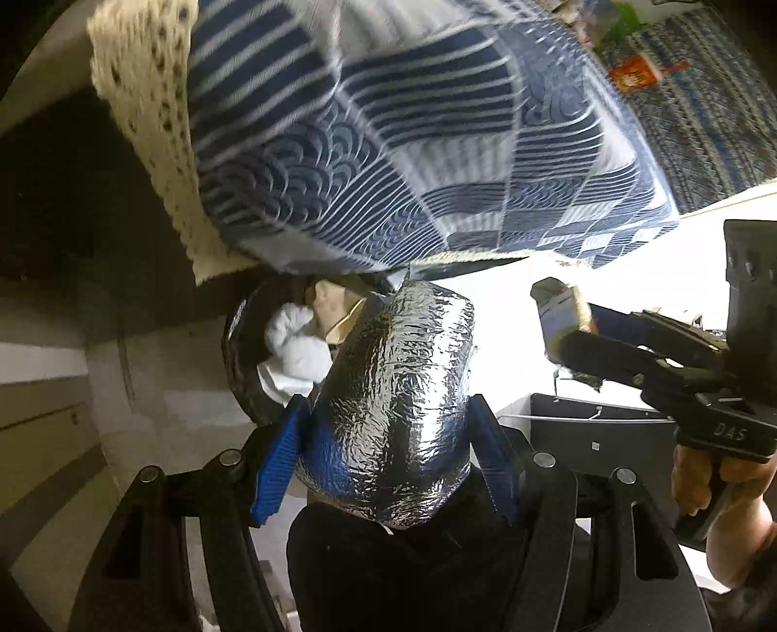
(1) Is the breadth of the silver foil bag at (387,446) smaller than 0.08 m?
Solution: Yep
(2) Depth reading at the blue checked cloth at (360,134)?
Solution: Approximately 0.124 m.
